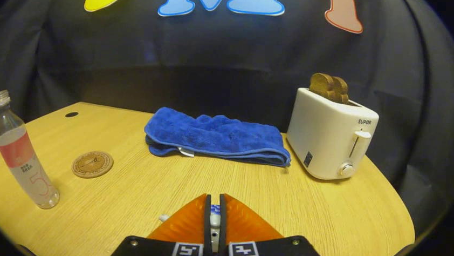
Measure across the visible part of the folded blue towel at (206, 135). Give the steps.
Real size ~ 32.1 cm
Endpoints: (144, 130), (282, 142)
Size in the image = sqrt((282 - 144)**2 + (142 - 130)**2) = 139 px
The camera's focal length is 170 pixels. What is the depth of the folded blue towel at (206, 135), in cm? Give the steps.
Depth = focal length * real size / size in the image = 170 * 32.1 / 139 = 39.3 cm
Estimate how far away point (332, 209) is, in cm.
19.8
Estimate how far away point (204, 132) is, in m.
0.377
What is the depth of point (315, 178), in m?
0.285
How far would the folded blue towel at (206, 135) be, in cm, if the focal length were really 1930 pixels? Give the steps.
Depth = focal length * real size / size in the image = 1930 * 32.1 / 139 = 445.7 cm
